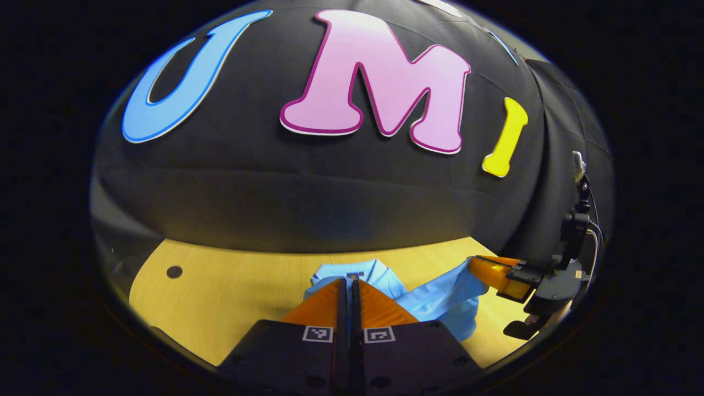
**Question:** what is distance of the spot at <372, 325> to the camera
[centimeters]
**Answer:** Close to 6.9 cm.

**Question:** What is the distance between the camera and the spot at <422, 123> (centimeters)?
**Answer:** It's roughly 26.5 cm from the lens.

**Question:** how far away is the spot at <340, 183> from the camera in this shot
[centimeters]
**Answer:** The depth is 28.9 cm.

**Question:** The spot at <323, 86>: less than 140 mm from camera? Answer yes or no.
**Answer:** no

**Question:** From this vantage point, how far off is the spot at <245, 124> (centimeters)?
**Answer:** Close to 19.0 cm.

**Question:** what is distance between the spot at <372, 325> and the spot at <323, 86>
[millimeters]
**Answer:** Approximately 285 mm.

